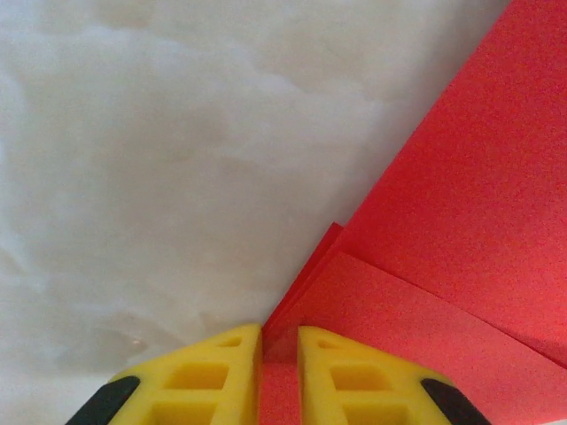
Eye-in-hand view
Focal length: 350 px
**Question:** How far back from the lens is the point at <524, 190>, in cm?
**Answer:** It's 7.9cm away.

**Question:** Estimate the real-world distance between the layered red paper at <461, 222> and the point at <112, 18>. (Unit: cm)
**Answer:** Best guess: 9.1cm.

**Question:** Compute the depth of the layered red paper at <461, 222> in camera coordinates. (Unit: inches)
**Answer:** 3.2in.

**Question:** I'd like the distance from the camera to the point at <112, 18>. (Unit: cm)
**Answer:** That's 7.4cm.

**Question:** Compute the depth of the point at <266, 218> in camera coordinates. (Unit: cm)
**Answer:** 8.8cm.

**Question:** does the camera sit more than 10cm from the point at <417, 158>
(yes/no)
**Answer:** No

